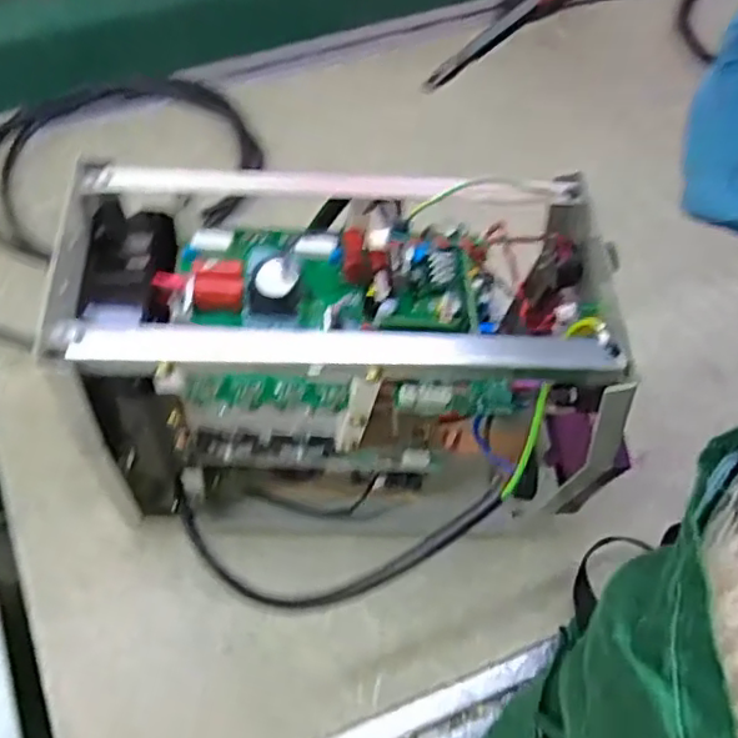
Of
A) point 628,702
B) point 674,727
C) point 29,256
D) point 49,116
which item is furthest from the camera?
point 49,116

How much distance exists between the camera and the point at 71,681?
45.1cm

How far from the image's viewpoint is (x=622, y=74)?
76.4 cm

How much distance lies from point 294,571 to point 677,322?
0.400m

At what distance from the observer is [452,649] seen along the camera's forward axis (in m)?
0.505

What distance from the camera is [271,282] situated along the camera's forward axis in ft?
1.164

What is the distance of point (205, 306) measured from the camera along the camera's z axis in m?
0.373

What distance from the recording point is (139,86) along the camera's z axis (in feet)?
2.303

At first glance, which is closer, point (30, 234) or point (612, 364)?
point (612, 364)

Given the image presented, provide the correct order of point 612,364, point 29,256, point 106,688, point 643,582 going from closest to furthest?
1. point 643,582
2. point 612,364
3. point 106,688
4. point 29,256

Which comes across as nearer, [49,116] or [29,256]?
[29,256]

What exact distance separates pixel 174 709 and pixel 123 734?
0.035 m

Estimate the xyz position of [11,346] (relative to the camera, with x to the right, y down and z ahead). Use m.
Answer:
(-0.288, -0.018, 0.528)

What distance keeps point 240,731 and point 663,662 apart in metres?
0.309

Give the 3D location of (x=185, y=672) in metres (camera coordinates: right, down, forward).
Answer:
(-0.127, 0.203, 0.466)

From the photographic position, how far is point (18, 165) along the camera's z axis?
0.633 m

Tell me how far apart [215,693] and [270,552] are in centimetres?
10.0

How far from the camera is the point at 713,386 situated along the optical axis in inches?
25.13

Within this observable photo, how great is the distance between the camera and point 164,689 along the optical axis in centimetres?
45.9

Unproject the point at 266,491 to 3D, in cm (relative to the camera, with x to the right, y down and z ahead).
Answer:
(-8.0, 9.0, 51.8)

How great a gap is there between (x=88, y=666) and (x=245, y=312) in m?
0.271

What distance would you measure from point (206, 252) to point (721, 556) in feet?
0.915

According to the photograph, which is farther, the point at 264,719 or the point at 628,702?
the point at 264,719
